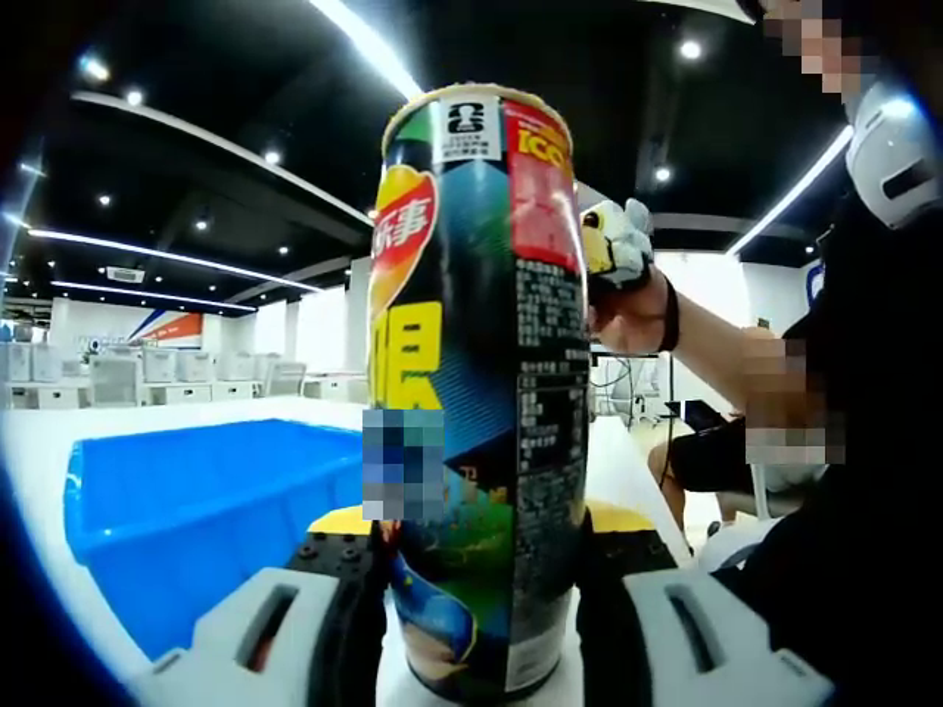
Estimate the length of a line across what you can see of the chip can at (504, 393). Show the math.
Physical span ≈ 5.0 cm
Endpoints: (370, 393), (587, 393)
Span in the image = 587 - 370 = 217 px
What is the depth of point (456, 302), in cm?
6.0
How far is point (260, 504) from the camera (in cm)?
9.3
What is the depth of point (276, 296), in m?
5.441
